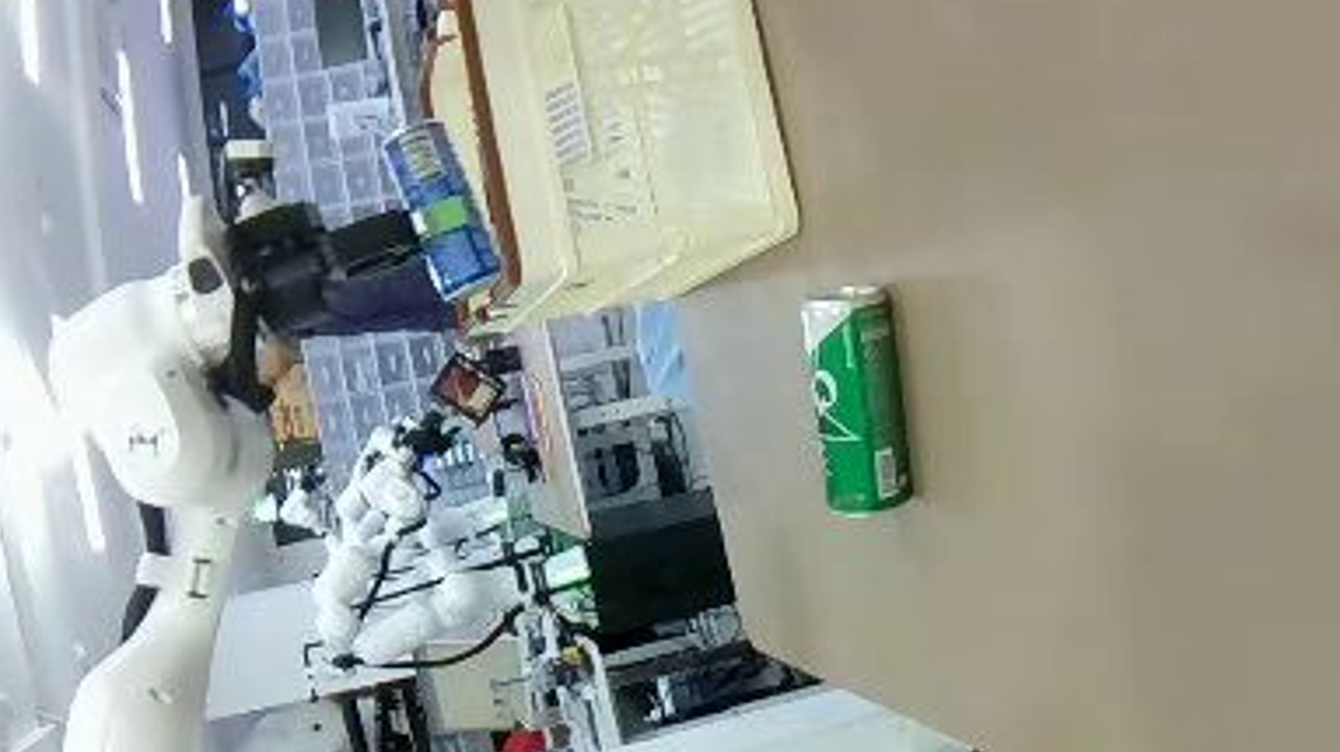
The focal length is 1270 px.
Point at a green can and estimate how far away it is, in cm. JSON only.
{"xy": [851, 320], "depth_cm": 71.2}
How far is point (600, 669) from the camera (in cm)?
301.8
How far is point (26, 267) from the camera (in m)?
4.24
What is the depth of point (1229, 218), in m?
0.42
